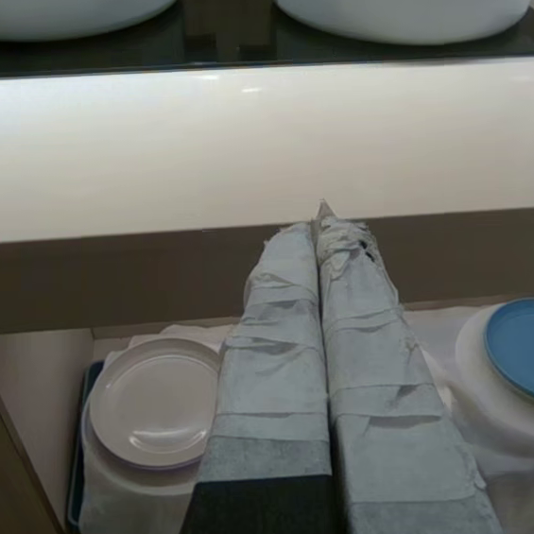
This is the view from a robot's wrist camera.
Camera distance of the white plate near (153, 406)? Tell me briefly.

Relative to the camera, the white plate near (153, 406) sits at a depth of 80.4cm.

